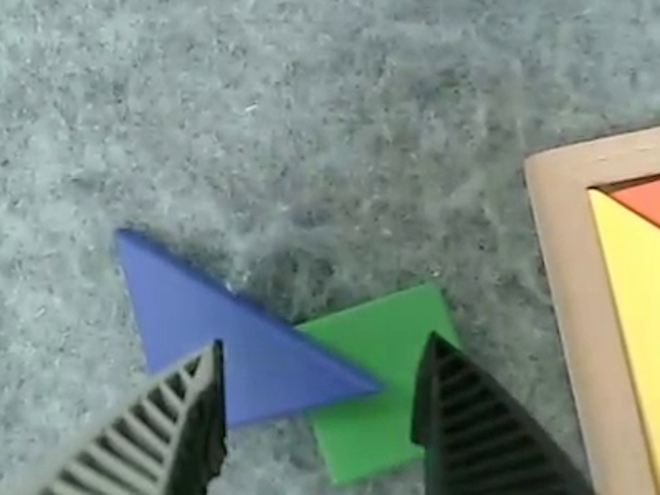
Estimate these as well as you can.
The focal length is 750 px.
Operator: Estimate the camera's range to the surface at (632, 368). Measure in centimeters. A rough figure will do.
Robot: 17 centimeters
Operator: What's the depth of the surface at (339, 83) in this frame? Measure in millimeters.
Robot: 178 millimeters
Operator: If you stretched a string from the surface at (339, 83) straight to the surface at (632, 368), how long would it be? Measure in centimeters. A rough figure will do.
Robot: 9 centimeters
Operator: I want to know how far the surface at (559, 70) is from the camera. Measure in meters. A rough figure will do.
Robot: 0.18 meters
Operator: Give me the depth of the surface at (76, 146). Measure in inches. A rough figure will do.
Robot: 7 inches
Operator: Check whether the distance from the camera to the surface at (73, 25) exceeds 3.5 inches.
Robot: yep
